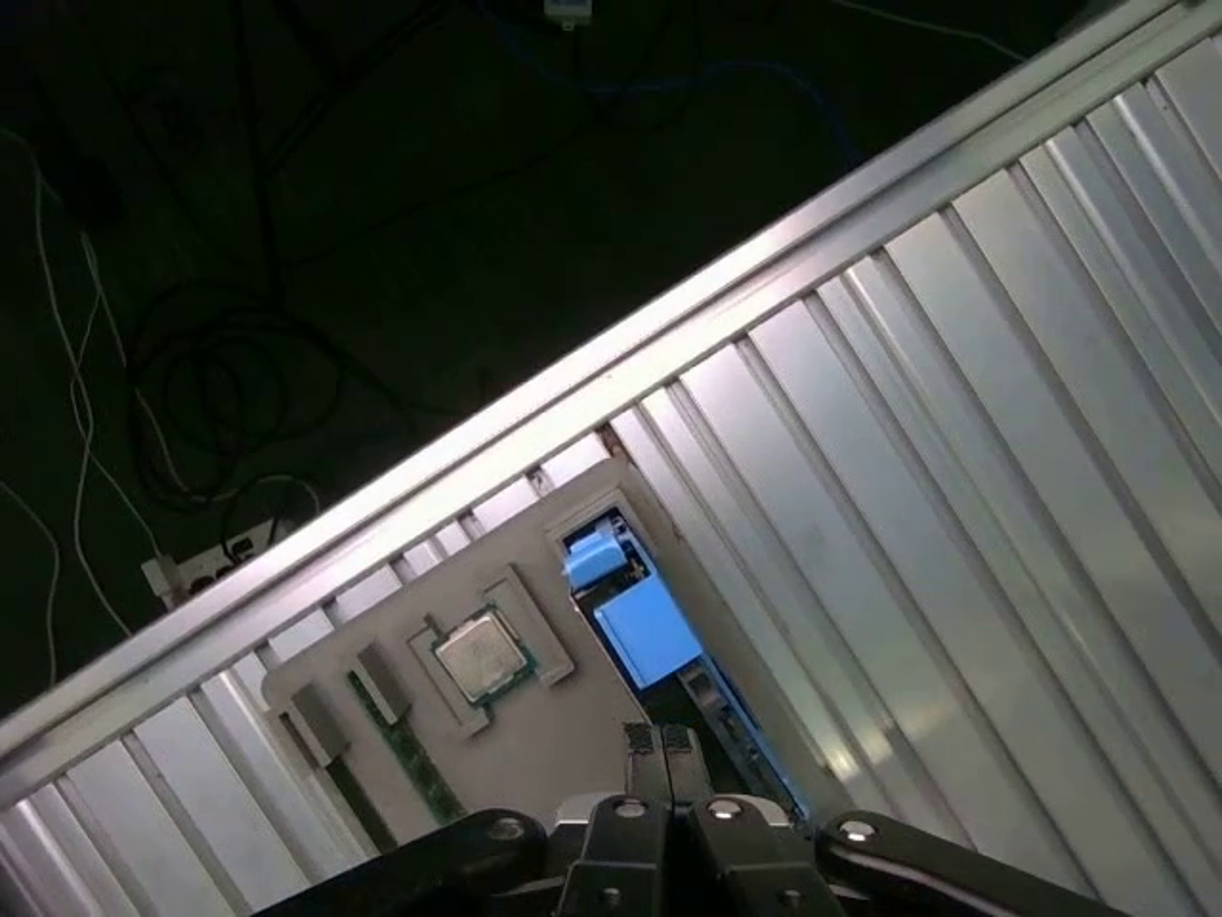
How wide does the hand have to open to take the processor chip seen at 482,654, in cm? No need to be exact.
I'd put it at 3 cm.
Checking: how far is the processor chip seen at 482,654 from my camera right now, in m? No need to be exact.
About 0.35 m.
